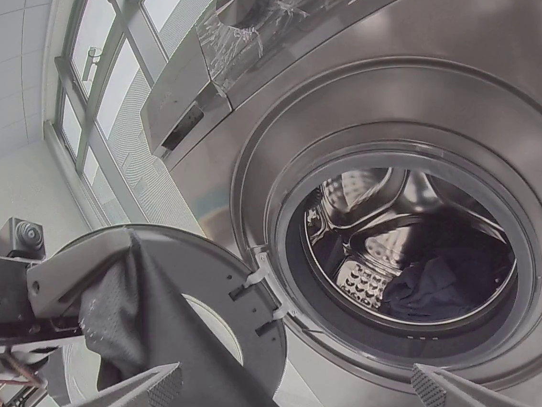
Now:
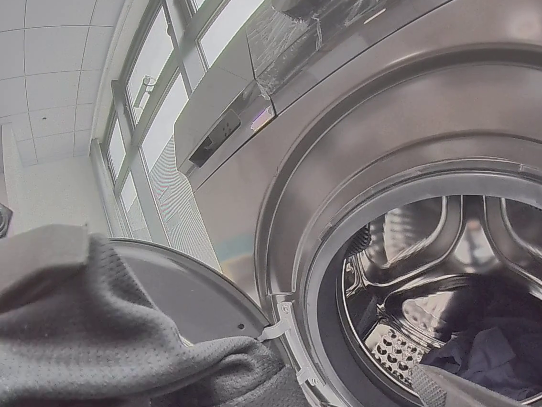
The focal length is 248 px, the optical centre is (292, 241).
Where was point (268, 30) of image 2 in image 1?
[217, 36]
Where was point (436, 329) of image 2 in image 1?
[396, 261]
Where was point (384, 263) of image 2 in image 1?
[345, 207]
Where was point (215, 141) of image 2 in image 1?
[183, 128]
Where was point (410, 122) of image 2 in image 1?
[336, 114]
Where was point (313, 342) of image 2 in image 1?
[288, 281]
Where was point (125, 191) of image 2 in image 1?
[87, 166]
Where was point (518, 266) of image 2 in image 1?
[460, 205]
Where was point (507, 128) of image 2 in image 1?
[408, 118]
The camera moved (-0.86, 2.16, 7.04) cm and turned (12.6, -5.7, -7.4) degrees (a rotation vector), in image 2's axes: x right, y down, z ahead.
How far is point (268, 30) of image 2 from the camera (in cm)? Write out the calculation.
Same point in image 1: (217, 36)
Lens distortion: too large to triangulate
Estimated depth ≈ 18.1 cm
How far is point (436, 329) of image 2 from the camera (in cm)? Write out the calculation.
Same point in image 1: (396, 261)
Lens distortion: too large to triangulate
Estimated depth ≈ 47.6 cm
